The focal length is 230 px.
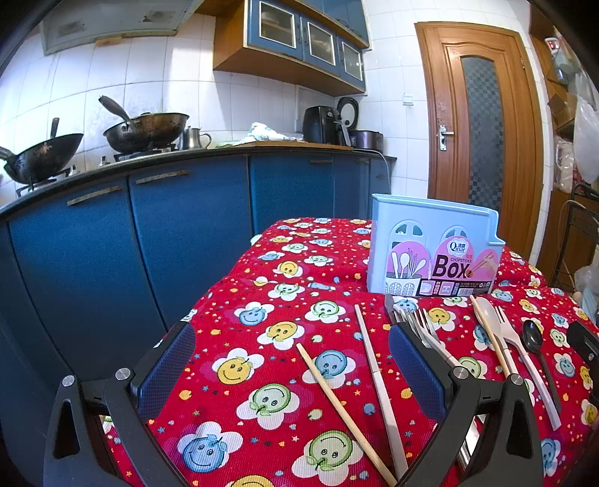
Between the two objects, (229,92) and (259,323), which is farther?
(229,92)

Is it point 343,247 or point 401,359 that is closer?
point 401,359

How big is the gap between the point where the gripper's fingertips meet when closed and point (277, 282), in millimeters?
171

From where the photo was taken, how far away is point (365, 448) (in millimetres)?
96

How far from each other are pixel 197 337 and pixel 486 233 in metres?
0.333

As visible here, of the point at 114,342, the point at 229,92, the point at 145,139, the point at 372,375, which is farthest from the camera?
the point at 229,92

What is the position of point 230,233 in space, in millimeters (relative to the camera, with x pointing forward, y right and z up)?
(717, -204, 73)

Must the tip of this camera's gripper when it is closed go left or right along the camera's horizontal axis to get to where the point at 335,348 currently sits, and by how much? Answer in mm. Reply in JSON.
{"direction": "right", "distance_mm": 35}

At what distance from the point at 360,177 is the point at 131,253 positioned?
115.4cm

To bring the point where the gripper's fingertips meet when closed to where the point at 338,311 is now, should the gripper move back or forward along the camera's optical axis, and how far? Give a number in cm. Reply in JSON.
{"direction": "forward", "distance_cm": 9.9}

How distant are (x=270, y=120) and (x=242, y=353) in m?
1.418

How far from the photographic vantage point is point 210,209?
64.4cm

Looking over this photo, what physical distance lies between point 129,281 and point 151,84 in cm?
92.6

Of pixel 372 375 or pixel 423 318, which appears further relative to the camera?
pixel 423 318

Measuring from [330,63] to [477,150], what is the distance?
42.62 inches

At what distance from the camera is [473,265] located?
22.0cm

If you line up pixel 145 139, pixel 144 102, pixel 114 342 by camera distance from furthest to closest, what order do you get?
pixel 144 102
pixel 145 139
pixel 114 342

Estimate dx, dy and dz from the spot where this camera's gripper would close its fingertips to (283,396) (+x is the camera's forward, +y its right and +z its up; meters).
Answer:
(0.009, -0.007, -0.062)

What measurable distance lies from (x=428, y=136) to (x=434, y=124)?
3.88 inches

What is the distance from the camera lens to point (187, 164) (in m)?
0.547

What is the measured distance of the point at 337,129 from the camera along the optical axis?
3.935 feet

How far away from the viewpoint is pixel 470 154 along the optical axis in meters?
1.062

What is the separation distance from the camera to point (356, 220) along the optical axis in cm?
54.2

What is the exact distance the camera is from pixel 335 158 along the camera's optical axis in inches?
39.39

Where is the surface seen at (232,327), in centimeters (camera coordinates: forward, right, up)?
(21.1, -6.0, -6.8)

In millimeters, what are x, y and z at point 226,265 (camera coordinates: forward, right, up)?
(735, -223, -28)

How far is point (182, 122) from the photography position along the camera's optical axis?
64.1 cm
